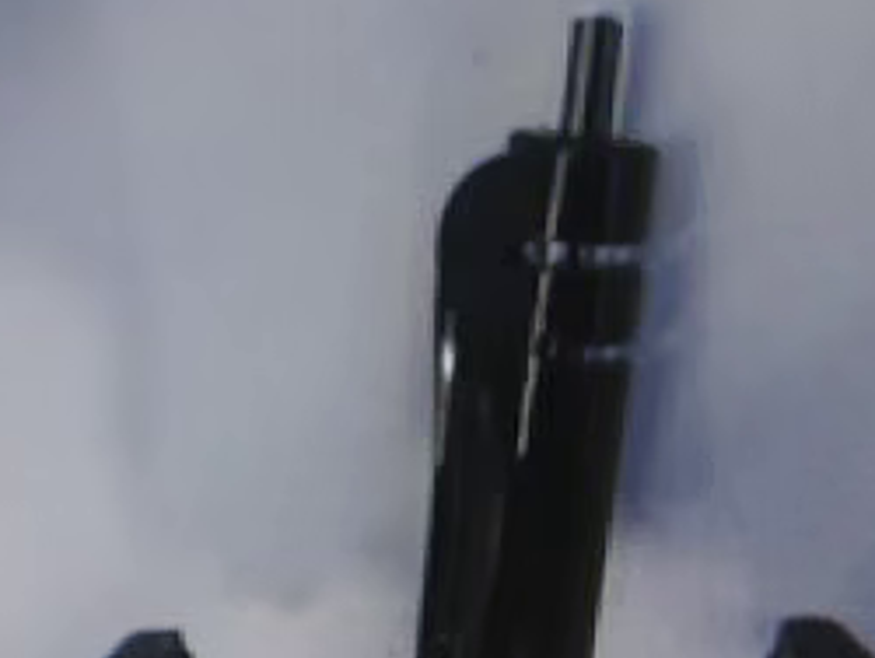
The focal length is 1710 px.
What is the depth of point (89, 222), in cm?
14.3
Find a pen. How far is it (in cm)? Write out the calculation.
Pixel: (537, 257)
Endpoints: (420, 609), (594, 628)
Span in the image = √((594 - 420)² + (628 - 609)²) = 175 px
Real span ≈ 1.4 cm
Distance from the camera = focal length × real span / span in the image = 1710 × 1.4 / 175 = 13.7 cm
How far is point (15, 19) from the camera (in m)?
0.141
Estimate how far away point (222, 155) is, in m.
0.141
